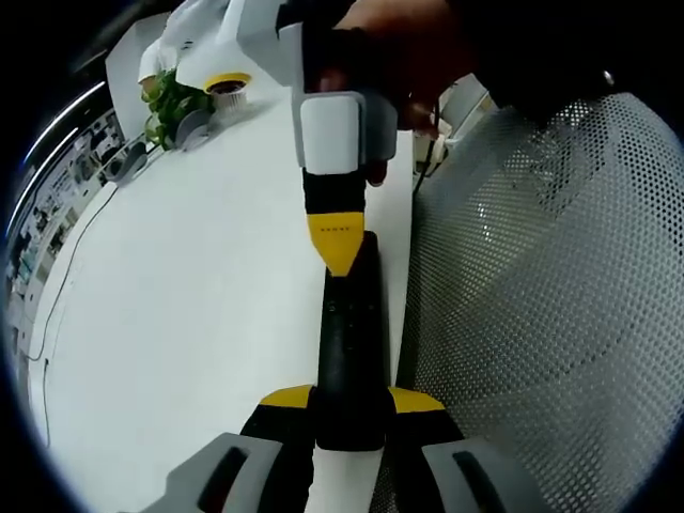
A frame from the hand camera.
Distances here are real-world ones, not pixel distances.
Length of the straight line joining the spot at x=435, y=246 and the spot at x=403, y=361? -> roughly 8.8 cm
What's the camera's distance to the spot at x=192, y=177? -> roughly 26.5 cm
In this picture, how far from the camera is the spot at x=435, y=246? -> roughly 16.5 cm
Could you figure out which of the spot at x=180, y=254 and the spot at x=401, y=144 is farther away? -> the spot at x=401, y=144
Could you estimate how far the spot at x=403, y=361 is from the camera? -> roughly 13.7 cm
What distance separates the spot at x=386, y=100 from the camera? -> roughly 6.7 cm
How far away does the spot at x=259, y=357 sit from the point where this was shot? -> roughly 13.0 cm
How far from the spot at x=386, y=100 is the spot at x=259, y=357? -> roughly 15.5 cm
